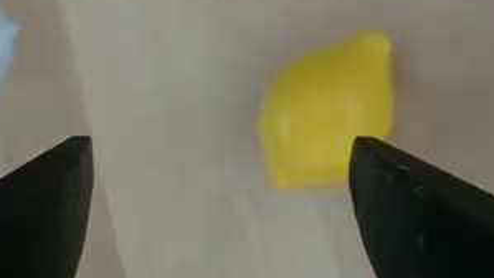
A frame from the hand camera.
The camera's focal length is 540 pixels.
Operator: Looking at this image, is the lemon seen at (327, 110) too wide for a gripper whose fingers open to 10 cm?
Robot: No.
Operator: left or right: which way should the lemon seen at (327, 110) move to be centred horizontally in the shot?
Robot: Left.
